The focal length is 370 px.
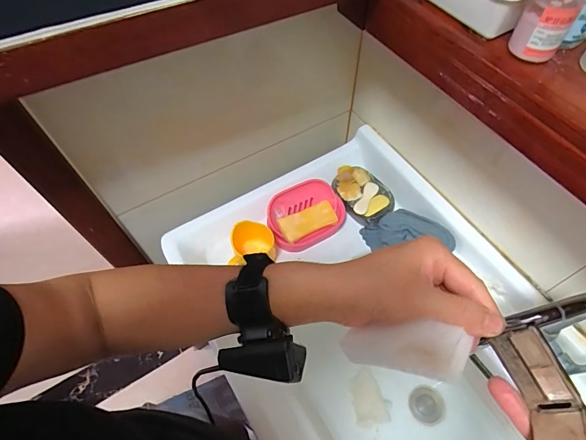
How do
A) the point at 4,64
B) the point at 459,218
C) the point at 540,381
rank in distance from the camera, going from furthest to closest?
the point at 459,218
the point at 4,64
the point at 540,381

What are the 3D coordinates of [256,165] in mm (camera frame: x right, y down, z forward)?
(-79, -117, 806)

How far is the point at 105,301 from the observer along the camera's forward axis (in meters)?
0.307

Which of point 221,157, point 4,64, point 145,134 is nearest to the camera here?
point 4,64

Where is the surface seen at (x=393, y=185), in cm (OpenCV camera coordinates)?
(21.5, -7.4, 78.1)

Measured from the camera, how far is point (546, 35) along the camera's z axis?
336 millimetres

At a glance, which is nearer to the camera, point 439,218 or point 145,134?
point 145,134

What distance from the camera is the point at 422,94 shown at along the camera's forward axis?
0.669 m

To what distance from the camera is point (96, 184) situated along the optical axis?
64.1 cm

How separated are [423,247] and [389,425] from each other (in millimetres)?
524

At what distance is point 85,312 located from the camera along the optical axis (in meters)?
0.295

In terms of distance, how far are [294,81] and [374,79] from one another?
16.5cm

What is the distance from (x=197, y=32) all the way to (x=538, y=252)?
571 mm

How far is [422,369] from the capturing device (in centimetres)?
24.0

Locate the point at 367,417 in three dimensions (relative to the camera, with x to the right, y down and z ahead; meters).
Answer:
(0.135, 0.357, 0.664)

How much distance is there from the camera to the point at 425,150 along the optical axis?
2.392ft

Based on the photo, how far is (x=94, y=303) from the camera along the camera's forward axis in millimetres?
304

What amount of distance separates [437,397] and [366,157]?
50.5cm

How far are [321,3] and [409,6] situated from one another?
10.8 centimetres

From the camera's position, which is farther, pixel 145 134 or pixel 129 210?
pixel 129 210

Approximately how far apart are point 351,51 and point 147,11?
0.450m

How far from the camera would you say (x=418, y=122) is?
2.366 ft

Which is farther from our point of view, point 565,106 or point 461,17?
point 461,17
